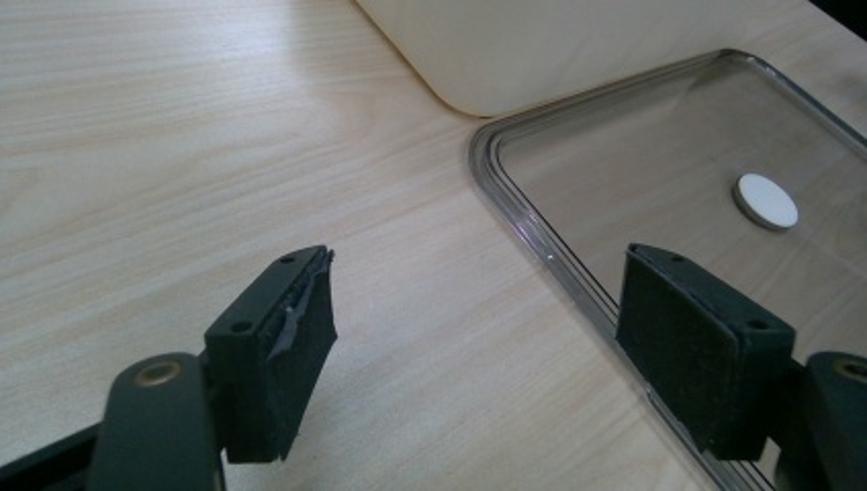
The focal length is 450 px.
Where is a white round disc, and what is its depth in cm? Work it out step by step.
Position in the image: (765, 203)
Edge pixels: (740, 177), (789, 226)
Apparent size = sqrt((789 - 740)^2 + (226 - 177)^2) = 69 px
Physical size ≈ 3.5 cm
Distance = focal length * physical size / apparent size = 450 * 3.5 / 69 = 22.8 cm
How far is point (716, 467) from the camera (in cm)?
15.1
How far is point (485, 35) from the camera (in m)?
0.17
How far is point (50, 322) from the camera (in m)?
0.12
